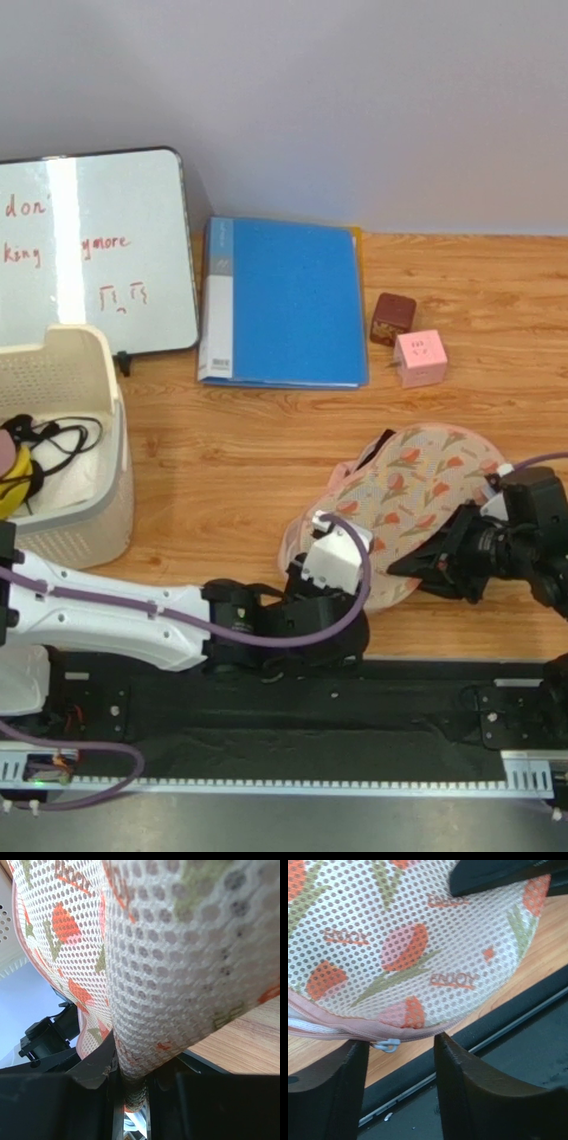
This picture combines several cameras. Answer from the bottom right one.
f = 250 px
Input: Straight-line distance, the black base rail near x=534, y=987 to the spot at x=322, y=970?
Output: My estimate is 16.9 centimetres.
Input: Straight-line distance, the spot at x=475, y=1062 to the spot at x=433, y=915?
Output: My estimate is 7.3 centimetres.
Input: Straight-line distance, the spot at x=448, y=986 to the spot at x=405, y=878?
Output: My estimate is 5.7 centimetres.
Input: Straight-line distance, the spot at x=416, y=920 to the spot at x=418, y=915?
Output: My estimate is 0.3 centimetres.
Input: Please tell me the depth of the black base rail near x=534, y=987 as seen from the camera.
Output: Somewhere near 21.8 centimetres.
